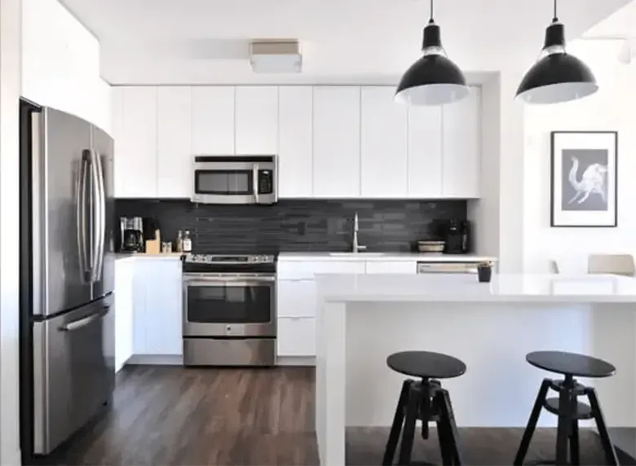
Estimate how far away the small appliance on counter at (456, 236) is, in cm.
470.3
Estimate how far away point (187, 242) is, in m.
4.625
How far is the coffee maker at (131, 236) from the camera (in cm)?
461.3
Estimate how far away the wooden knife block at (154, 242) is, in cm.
449.6
